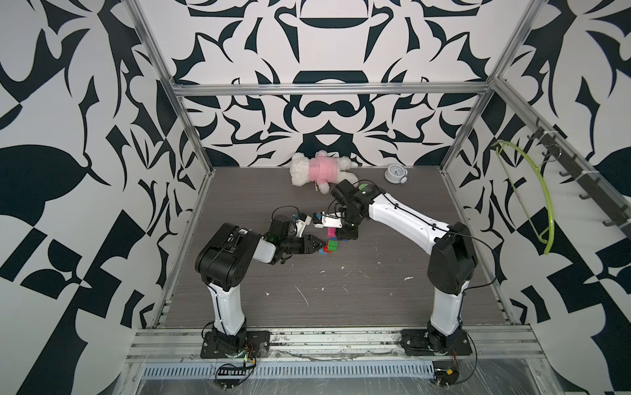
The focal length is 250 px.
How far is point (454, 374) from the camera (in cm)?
71.4
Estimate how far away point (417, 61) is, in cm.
88.7
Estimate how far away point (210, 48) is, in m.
0.85
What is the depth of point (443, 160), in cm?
125.3
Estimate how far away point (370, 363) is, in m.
0.73
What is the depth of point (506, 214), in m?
0.88
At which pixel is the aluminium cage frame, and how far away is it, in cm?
(510, 359), 73.5 cm
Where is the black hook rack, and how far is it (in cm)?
(578, 175), 61.1 cm
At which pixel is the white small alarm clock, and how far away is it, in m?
(396, 174), 1.160 m
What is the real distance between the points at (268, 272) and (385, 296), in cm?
41.4
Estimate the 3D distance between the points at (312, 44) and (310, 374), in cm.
102.9
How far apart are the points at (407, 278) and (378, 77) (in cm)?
74.4
